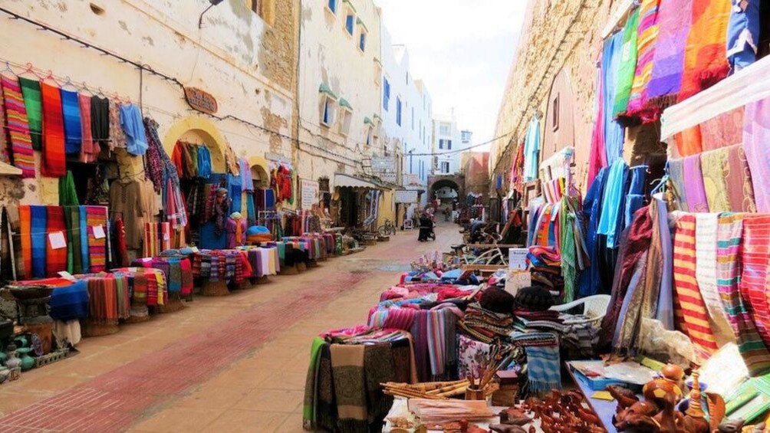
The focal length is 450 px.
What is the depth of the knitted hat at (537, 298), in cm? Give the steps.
Opposite edges: (514, 300), (554, 300)
Real span ≈ 29.7 cm
Span in pixels = 554 - 514 = 40 px
Distance = focal length · real span / span in pixels = 450 · 29.7 / 40 = 334.1 cm
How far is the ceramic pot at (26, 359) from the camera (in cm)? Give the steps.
Opposite edges: (23, 347), (29, 370)
Real span ≈ 23.0 cm
Span in pixels = √((29 - 23)² + (370 - 347)²) = 24 px
Distance = focal length · real span / span in pixels = 450 · 23.0 / 24 = 431.2 cm
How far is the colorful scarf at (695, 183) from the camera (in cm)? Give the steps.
Opposite edges: (689, 156), (698, 212)
Real span ≈ 35.1 cm
Span in pixels = √((698 - 689)² + (212 - 156)²) = 57 px
Distance = focal length · real span / span in pixels = 450 · 35.1 / 57 = 277.1 cm
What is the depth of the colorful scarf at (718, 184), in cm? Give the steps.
Opposite edges: (713, 149), (717, 212)
Real span ≈ 35.9 cm
Span in pixels = √((717 - 713)² + (212 - 149)²) = 63 px
Distance = focal length · real span / span in pixels = 450 · 35.9 / 63 = 256.4 cm
